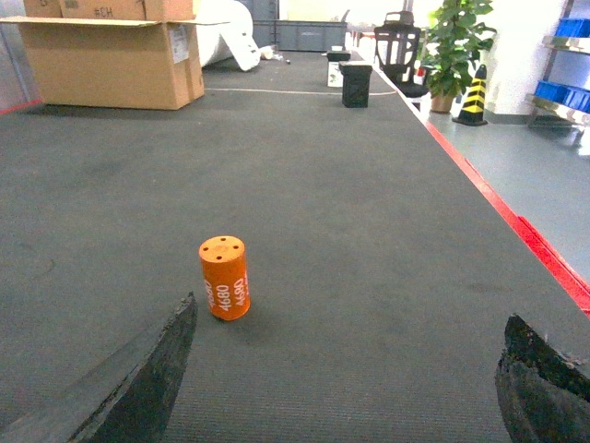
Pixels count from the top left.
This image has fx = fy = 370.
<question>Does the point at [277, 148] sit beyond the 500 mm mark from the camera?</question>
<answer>Yes.</answer>
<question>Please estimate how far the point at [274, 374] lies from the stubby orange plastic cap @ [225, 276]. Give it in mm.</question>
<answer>102 mm.</answer>
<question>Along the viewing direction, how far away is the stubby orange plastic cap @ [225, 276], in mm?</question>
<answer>359 mm.</answer>
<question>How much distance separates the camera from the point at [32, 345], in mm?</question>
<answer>361 mm.</answer>
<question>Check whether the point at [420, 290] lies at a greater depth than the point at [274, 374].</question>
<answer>Yes.</answer>
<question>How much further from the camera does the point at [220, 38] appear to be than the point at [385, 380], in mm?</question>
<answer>1514 mm.</answer>
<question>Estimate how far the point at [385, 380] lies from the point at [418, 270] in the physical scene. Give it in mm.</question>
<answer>179 mm.</answer>
